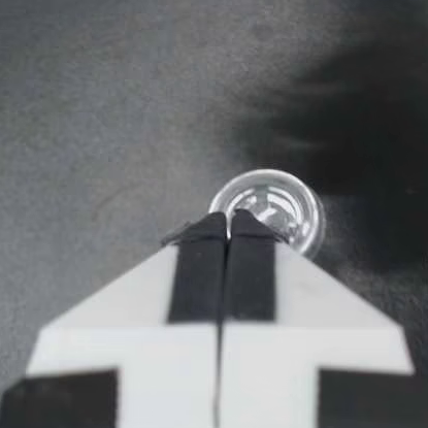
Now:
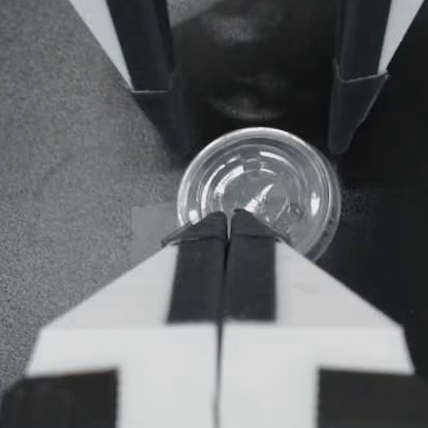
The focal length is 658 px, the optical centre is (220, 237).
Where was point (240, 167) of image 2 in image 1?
[254, 197]
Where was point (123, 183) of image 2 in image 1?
[162, 210]
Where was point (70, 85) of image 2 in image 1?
[124, 136]
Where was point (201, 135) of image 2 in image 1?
[223, 177]
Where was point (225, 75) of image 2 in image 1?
[242, 134]
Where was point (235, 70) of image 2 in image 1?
[250, 131]
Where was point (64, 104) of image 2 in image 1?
[118, 150]
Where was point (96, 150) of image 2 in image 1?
[142, 185]
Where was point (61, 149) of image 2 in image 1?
[115, 183]
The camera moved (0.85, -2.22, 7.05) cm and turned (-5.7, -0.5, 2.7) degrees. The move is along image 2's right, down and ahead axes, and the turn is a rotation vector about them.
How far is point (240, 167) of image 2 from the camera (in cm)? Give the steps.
Same point in image 1: (254, 197)
Lens distortion: small
With the camera's turn undone = (254, 197) rotated by (5.7, 0.5, -2.7) degrees = (257, 129)
Shift in y = 129 - 167 = -38 px
Pixels from centre = 129 - 237 = -108 px
Depth = (focal length * move down - pixels from centre * move ahead) / shift = (658 * (-2.22) - (-108) * 7.05) / (-38) = (-1460.76 - (-761.4)) / (-38) = -699.36 / (-38) = 18.4 cm
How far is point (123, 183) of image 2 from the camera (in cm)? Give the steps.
Same point in image 1: (162, 210)
Lens distortion: small
With the camera's turn undone = (162, 210) rotated by (5.7, 0.5, -2.7) degrees = (165, 147)
Shift in x = 165 - 123 = 42 px
Pixels from centre = 165 - 220 = -55 px
Depth = (focal length * move right - pixels from centre * move ahead) / shift = (658 * 0.85 - (-55) * 7.05) / 42 = (559.3 - (-387.75)) / 42 = 947.05 / 42 = 22.5 cm
